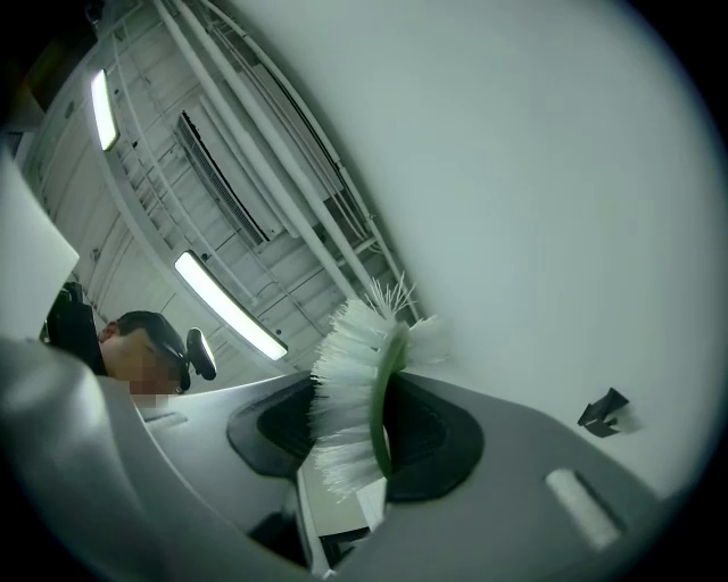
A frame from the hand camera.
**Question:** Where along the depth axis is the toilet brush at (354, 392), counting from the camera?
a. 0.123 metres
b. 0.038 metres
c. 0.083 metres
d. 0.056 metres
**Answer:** c.

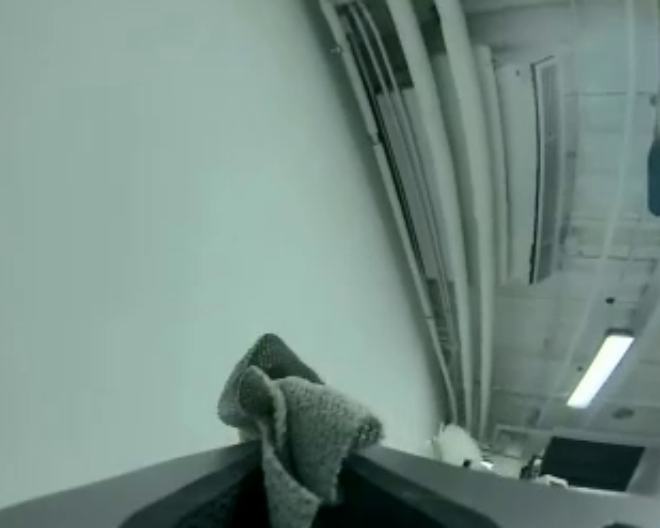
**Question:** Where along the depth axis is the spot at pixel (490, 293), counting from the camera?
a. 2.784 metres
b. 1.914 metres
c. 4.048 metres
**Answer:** b.

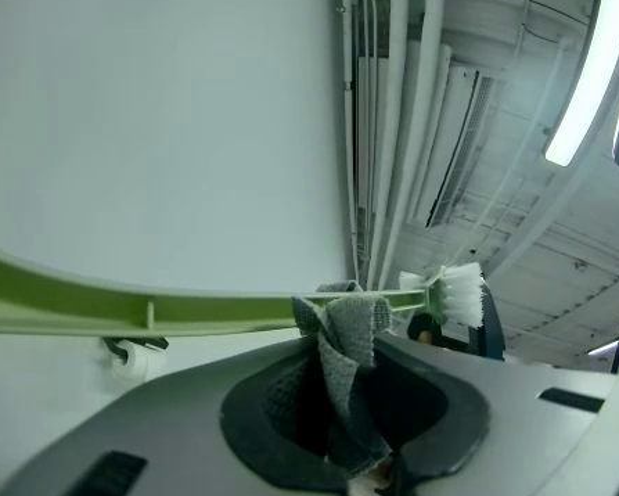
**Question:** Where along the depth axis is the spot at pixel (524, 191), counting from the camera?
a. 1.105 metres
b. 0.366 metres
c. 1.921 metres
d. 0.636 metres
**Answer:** a.

